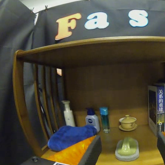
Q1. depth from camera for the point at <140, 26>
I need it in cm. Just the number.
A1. 90.5

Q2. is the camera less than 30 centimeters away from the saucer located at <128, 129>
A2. no

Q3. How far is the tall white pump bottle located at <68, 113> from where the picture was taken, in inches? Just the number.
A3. 22.2

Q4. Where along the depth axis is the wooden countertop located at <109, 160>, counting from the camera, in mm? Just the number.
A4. 300

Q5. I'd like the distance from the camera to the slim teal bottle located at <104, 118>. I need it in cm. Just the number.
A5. 52.8

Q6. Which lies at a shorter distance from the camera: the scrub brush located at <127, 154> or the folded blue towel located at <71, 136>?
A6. scrub brush

